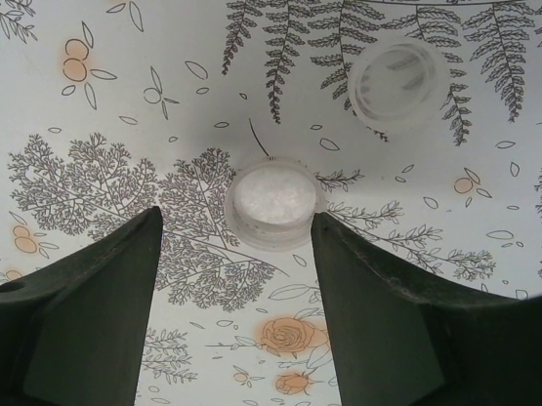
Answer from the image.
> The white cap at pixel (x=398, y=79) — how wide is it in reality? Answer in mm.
roughly 36 mm
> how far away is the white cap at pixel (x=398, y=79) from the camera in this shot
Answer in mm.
Around 141 mm.
